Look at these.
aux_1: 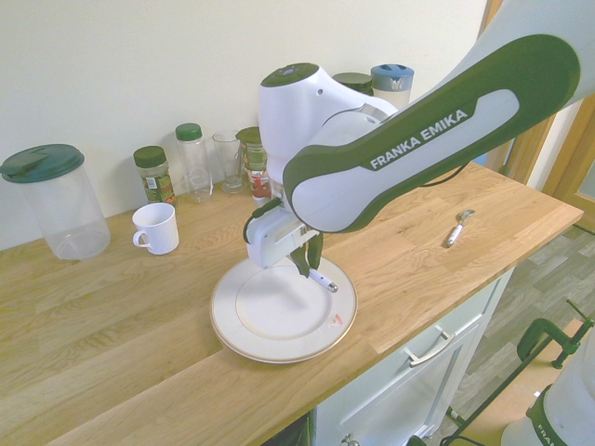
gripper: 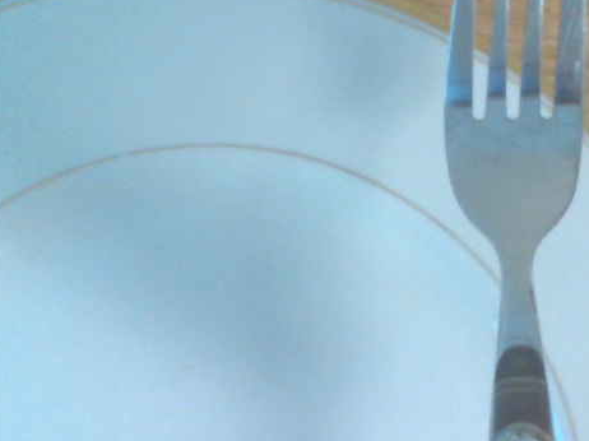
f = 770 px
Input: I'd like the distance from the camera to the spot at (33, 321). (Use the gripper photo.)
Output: Roughly 18.8 cm
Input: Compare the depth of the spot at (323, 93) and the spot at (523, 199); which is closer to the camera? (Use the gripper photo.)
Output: The spot at (523, 199)
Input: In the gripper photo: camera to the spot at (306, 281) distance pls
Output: Roughly 19.2 cm
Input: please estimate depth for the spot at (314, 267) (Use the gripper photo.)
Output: Roughly 19.3 cm
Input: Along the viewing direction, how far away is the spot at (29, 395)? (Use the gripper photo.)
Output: Roughly 18.5 cm
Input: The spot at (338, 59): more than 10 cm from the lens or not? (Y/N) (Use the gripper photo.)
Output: Y
